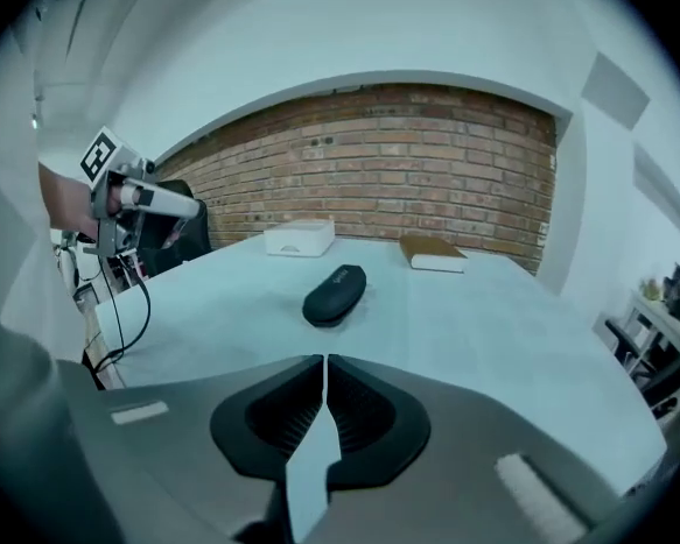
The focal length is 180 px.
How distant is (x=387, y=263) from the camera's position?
0.52 m

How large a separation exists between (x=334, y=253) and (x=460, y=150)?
66.8 centimetres

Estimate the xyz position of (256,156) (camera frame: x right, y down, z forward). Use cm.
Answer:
(-45.4, -63.8, 80.4)

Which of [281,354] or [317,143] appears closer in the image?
[281,354]

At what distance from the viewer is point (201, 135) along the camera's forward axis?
2.509 feet

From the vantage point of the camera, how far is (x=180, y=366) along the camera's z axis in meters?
0.17

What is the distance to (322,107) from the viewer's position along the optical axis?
62.6cm

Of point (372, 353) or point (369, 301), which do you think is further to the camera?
point (369, 301)

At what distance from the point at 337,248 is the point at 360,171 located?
14.57 inches

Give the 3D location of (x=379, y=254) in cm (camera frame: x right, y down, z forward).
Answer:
(13.7, -6.0, 59.9)

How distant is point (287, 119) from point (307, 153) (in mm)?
219

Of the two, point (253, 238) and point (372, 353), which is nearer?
point (372, 353)

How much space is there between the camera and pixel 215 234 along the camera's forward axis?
3.646 ft

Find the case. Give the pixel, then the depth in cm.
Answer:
(337, 294), 26.1 cm

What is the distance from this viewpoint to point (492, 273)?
0.46 metres

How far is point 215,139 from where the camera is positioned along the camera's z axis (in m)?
0.81

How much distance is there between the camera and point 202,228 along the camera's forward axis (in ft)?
3.08

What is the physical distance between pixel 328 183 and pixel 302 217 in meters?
0.21
